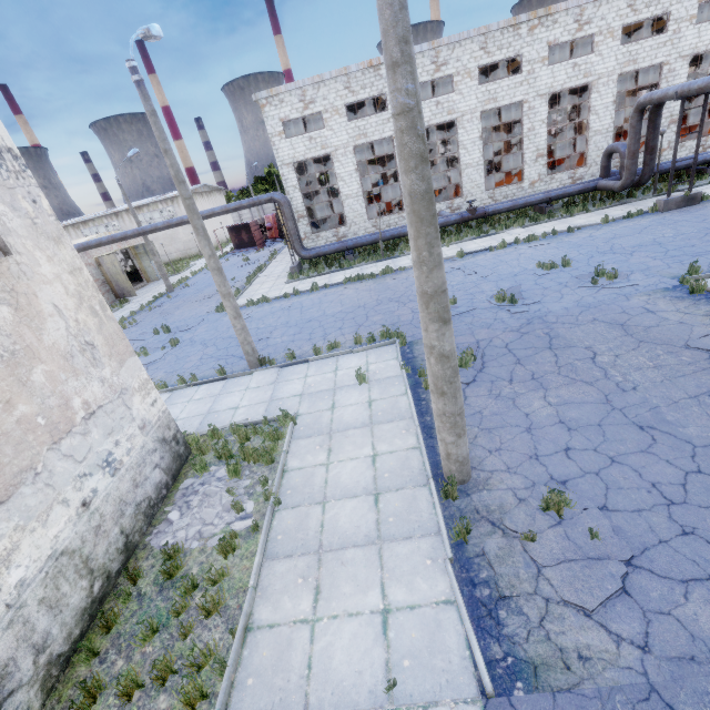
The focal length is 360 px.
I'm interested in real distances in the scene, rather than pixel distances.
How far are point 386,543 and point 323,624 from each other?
1.43 metres

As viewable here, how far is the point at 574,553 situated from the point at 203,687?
5.12m

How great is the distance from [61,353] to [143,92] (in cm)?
739

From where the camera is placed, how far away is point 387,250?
2461 centimetres

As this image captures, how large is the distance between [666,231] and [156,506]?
21.1 meters

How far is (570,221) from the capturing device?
20.4 metres

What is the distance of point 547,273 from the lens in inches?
559

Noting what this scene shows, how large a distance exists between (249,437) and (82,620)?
14.0 ft

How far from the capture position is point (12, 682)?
4492 mm

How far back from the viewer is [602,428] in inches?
265

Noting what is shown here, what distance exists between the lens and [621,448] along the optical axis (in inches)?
246

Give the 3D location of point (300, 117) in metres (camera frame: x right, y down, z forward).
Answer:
(-3.80, -16.49, 24.59)

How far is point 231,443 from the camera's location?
860 cm

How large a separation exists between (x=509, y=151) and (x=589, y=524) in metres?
47.0

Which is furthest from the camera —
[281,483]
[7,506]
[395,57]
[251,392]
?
[251,392]

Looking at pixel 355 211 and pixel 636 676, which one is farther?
pixel 355 211

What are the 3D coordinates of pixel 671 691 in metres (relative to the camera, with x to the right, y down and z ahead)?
(3.21, 3.41, 3.59)

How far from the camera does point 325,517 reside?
21.1 feet

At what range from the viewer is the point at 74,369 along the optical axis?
629 cm

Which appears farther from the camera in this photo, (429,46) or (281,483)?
(429,46)

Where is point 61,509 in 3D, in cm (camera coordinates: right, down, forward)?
(-458, 242, 555)

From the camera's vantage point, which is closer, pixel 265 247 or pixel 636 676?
pixel 636 676

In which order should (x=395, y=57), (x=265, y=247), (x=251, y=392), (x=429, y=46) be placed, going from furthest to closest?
1. (x=265, y=247)
2. (x=429, y=46)
3. (x=251, y=392)
4. (x=395, y=57)
